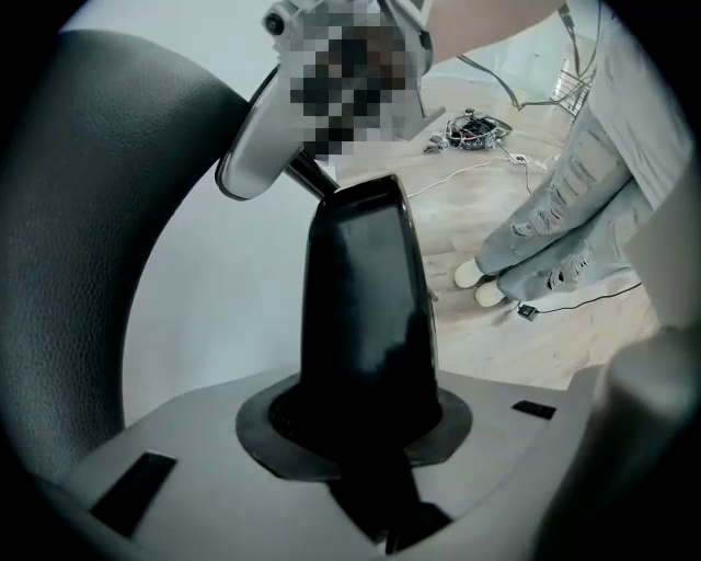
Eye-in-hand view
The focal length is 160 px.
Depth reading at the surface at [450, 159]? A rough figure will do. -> 80 cm
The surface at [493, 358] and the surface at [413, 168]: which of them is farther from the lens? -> the surface at [413, 168]
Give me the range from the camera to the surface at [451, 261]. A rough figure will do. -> 63 cm
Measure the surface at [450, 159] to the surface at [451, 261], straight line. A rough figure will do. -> 72 cm
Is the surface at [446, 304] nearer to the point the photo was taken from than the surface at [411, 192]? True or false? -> true
